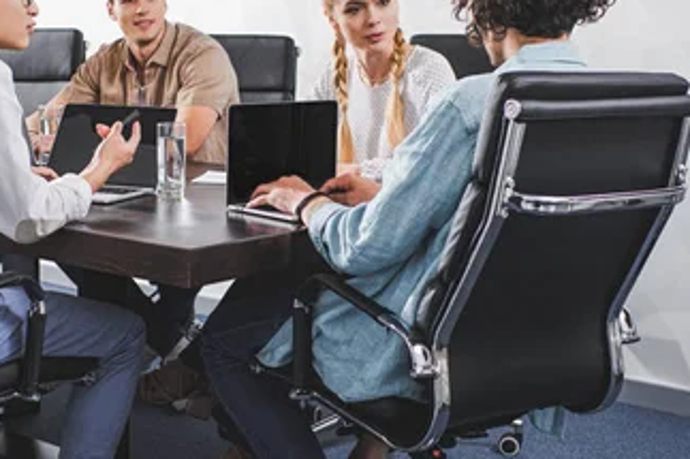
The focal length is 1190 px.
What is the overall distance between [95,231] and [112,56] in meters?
1.59

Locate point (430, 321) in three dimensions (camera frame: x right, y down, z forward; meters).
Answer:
(0.15, 0.16, 2.10)

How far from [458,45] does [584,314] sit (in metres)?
1.58

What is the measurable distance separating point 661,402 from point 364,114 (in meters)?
1.52

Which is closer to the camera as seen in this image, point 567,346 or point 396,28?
point 567,346

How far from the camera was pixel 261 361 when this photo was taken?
97.0 inches

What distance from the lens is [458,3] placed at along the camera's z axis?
2394 mm

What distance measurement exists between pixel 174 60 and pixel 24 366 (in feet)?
5.07

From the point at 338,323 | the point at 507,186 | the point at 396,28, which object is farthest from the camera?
the point at 396,28

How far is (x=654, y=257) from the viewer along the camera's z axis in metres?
4.14

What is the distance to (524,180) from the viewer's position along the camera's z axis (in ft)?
6.45

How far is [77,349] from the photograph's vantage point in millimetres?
2459

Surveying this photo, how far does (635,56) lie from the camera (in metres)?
4.07

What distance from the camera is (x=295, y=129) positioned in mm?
2686

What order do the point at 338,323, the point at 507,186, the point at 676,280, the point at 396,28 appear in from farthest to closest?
the point at 676,280, the point at 396,28, the point at 338,323, the point at 507,186

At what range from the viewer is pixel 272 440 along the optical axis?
8.40ft

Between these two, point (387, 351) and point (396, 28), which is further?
point (396, 28)

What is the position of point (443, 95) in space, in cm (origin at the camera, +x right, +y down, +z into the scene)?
(17, -24, 211)

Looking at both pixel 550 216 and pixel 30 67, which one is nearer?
pixel 550 216

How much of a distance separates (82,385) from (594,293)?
1.07 meters

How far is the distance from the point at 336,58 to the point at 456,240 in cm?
158

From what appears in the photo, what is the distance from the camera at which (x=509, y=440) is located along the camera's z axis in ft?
11.7

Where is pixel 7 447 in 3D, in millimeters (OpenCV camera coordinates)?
(-918, 595, 3208)
